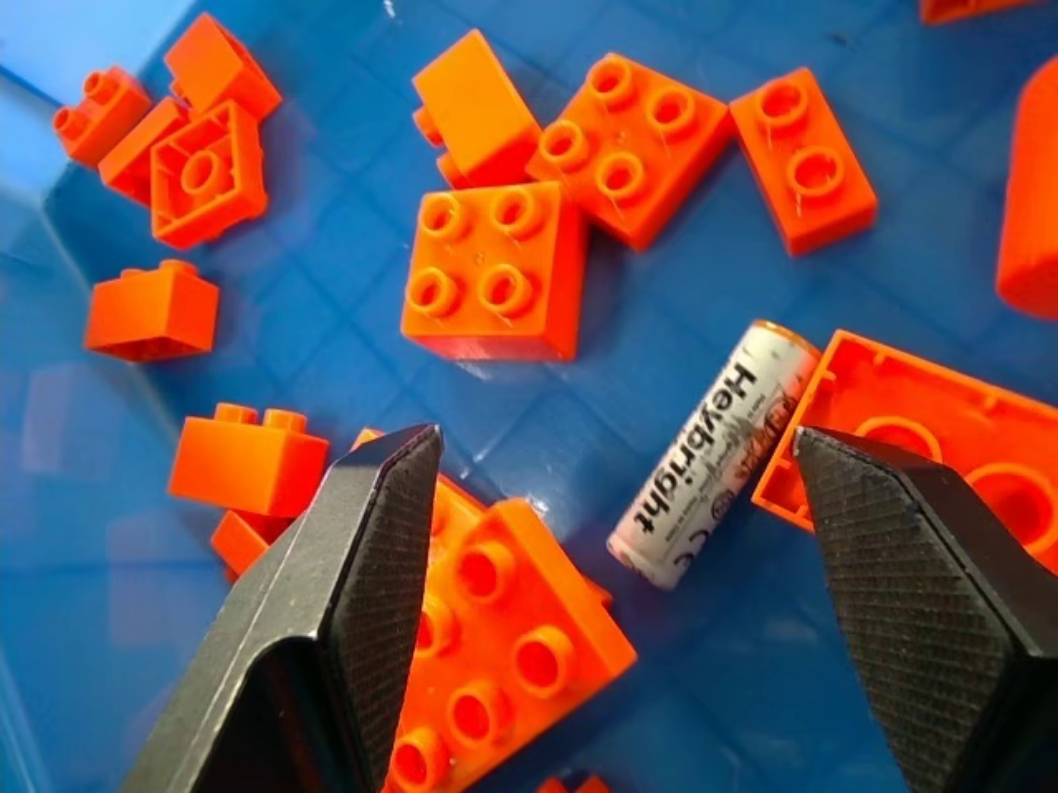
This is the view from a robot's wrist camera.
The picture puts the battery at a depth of 12 centimeters.
